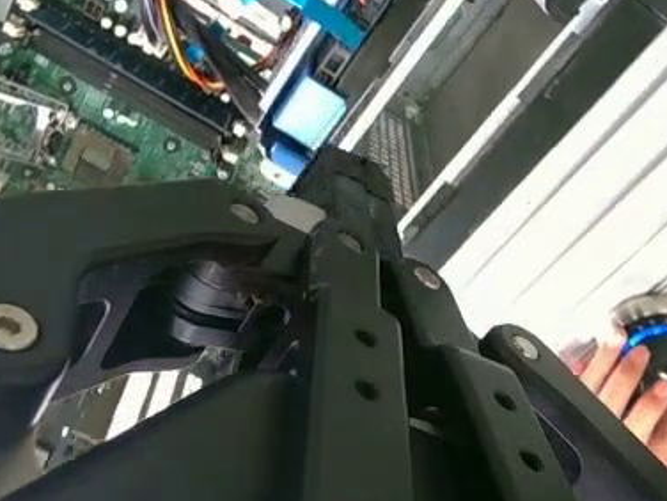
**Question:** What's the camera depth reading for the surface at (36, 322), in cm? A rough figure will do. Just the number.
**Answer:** 7

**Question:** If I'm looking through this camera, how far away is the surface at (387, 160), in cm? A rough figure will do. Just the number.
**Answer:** 38

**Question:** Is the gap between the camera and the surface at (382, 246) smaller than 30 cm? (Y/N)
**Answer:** Y

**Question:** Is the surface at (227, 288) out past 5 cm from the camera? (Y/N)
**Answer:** Y

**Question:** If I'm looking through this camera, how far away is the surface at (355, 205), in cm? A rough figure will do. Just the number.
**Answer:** 14

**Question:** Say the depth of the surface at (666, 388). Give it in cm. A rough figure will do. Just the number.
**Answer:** 52

